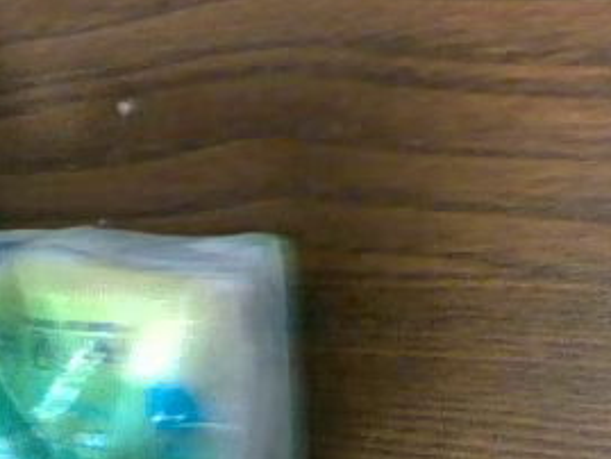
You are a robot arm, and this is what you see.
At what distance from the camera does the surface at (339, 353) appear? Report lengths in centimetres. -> 9.8
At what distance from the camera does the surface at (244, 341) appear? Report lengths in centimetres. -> 7.2
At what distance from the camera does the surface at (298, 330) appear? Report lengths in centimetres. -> 9.9
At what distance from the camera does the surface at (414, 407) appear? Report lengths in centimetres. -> 9.7
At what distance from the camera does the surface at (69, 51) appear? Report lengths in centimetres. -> 9.9
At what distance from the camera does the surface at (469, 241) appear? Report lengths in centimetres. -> 9.1
